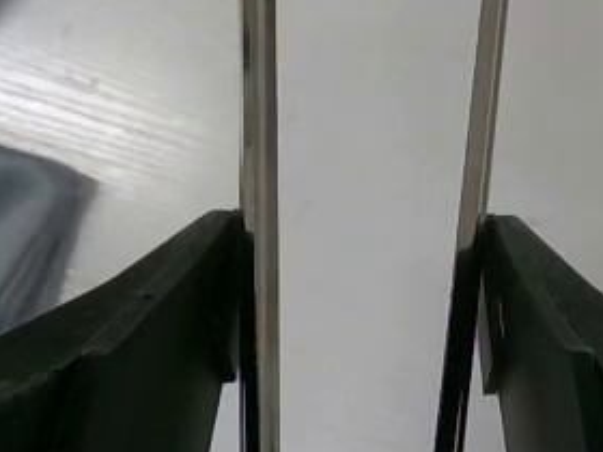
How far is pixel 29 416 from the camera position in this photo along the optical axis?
2.86 inches

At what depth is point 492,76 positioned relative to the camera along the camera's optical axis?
0.315 metres

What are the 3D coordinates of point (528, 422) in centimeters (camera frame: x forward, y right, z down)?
(10.7, 2.8, 2.5)

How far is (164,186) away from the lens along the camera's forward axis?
1.059 ft

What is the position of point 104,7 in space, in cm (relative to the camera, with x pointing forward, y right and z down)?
(32.3, -7.5, -8.3)

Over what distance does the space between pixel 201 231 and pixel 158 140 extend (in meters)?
0.191

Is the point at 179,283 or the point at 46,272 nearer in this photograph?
the point at 179,283

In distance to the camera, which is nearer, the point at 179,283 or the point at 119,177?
the point at 179,283

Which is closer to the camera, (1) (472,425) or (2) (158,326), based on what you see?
(2) (158,326)

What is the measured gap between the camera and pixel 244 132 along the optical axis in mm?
320

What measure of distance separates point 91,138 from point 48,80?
1.08 inches

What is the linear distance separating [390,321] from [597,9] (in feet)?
0.474

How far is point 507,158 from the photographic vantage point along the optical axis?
0.316 m

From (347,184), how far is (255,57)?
59mm

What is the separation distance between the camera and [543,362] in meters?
0.095

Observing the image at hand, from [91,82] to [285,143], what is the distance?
0.076 meters

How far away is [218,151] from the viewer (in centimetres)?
32.1

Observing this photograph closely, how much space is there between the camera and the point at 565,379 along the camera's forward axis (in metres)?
0.082

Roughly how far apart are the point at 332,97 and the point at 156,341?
0.736 ft

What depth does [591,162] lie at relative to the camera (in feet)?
1.032

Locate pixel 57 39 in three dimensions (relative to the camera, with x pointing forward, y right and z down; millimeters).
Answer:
(324, -92, -71)
